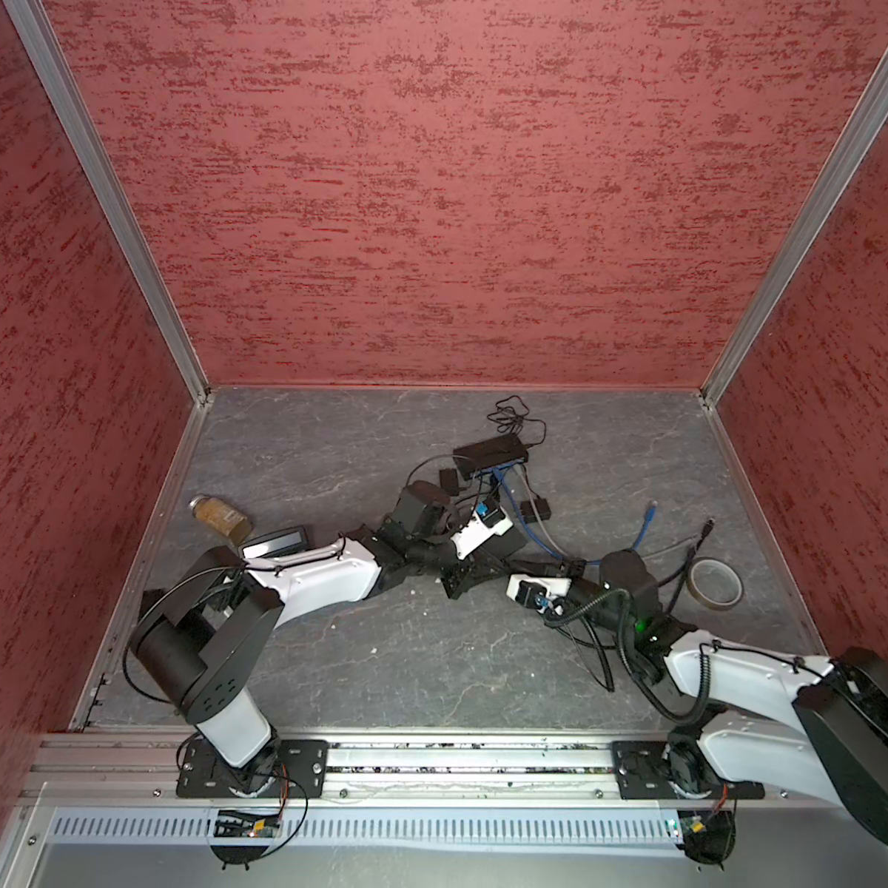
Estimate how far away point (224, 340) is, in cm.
117.3
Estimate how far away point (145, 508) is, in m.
1.051
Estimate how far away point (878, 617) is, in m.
0.812
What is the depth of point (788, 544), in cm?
102.6
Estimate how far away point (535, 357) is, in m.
1.204
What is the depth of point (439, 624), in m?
0.891
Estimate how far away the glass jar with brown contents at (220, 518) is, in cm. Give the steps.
Endpoints: (190, 499), (249, 536)
Physical size: about 12.9 cm
Size in pixels = sqrt((249 - 190)^2 + (536 - 499)^2) = 70 px
Focal length: about 540 px
Distance from the camera = focal length * physical size / size in pixels = 540 * 12.9 / 70 = 99.5 cm
